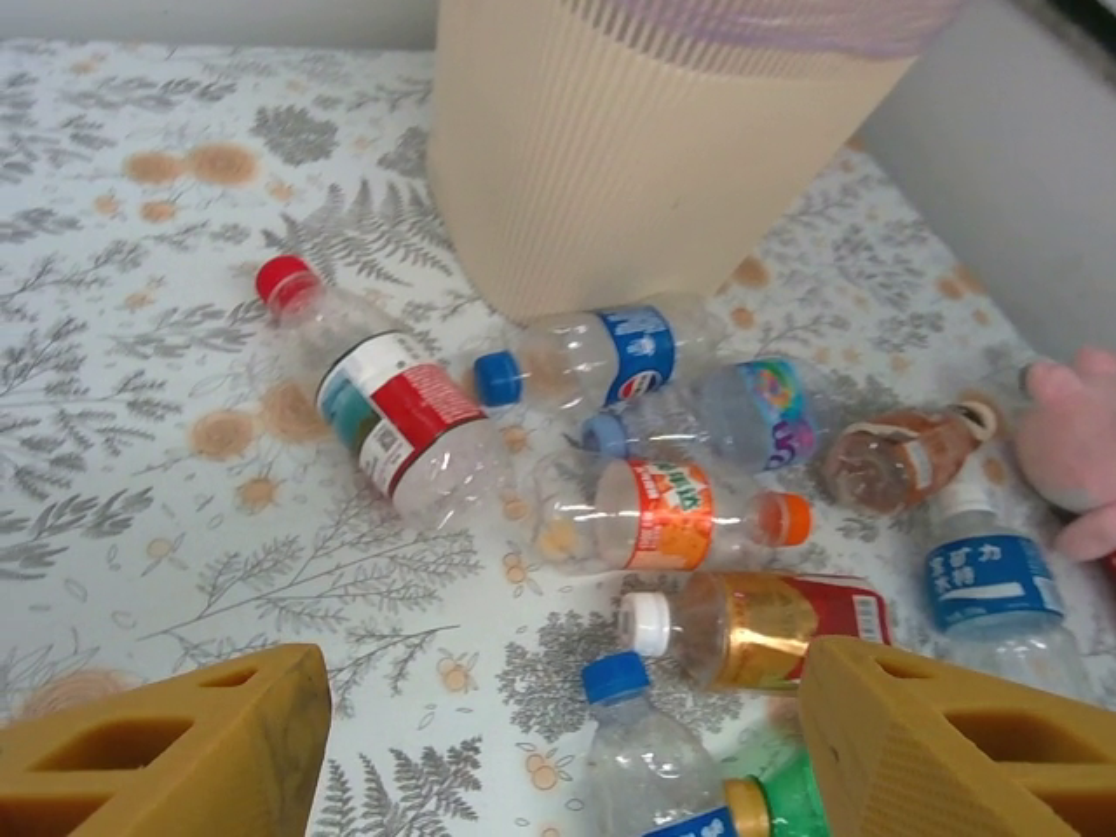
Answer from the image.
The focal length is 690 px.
> Which is at a greater distance from the camera, the blue-capped bottle near column 994, row 593 or the label near column 389, row 401?
Between the blue-capped bottle near column 994, row 593 and the label near column 389, row 401, the greater distance from the camera belongs to the blue-capped bottle.
> Estimate how far the blue-capped bottle near column 994, row 593 lies from the label near column 389, row 401 in the physical scene.
The blue-capped bottle near column 994, row 593 lies at a distance from the label near column 389, row 401 of about 344 millimetres.
> Teleop here, how wide is the label near column 389, row 401 so I can set the jaws?
A grasp on the label near column 389, row 401 requires a jaw opening of about 58 millimetres.
